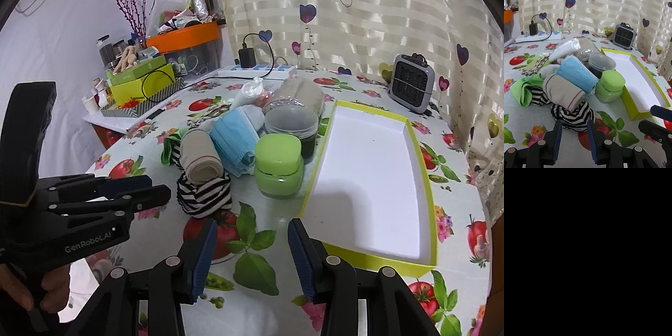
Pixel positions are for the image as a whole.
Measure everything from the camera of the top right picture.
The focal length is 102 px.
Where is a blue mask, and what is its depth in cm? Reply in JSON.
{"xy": [577, 73], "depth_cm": 20.7}
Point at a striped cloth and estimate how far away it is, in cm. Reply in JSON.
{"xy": [574, 115], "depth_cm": 17.3}
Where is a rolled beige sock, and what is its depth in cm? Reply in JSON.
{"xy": [564, 91], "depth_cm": 16.9}
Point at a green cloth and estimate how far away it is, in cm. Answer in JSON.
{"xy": [524, 90], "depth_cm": 18.6}
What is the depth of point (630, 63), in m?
0.37
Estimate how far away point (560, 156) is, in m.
0.15
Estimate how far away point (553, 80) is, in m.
0.18
